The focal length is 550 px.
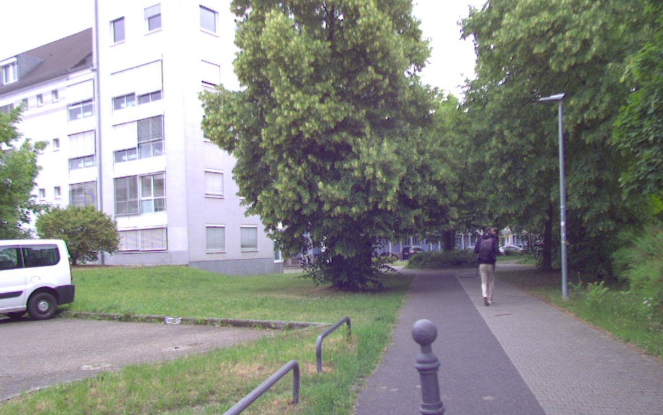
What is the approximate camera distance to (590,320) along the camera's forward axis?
9394 millimetres

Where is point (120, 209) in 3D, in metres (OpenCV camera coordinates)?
(-12.43, 0.13, 32.37)

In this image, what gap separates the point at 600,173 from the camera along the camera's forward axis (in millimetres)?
13953

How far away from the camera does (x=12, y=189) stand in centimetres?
1940

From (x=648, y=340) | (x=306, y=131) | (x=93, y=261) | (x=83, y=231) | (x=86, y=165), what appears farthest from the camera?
(x=86, y=165)

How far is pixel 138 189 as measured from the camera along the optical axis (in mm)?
31788

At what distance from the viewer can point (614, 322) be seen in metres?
8.57

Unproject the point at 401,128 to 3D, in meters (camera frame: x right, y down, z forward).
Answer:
(2.17, -2.36, 17.25)

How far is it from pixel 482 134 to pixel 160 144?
20.5 meters

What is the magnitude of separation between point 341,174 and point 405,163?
6.32ft

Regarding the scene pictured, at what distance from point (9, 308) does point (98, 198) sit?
22.1 metres

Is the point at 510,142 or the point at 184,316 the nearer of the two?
the point at 184,316

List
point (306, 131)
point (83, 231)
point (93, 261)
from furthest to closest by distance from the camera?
1. point (93, 261)
2. point (83, 231)
3. point (306, 131)

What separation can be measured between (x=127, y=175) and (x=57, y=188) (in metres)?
6.87

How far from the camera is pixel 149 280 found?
23.1 m

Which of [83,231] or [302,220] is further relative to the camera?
[83,231]

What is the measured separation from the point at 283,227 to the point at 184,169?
15.6 m

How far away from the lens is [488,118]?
51.3 feet

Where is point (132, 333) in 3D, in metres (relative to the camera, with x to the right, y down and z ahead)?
(-3.70, 2.27, 10.10)

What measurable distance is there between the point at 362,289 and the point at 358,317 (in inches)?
270

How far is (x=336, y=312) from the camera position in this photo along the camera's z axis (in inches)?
458

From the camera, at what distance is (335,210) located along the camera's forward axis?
1431 centimetres

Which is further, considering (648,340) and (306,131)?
(306,131)
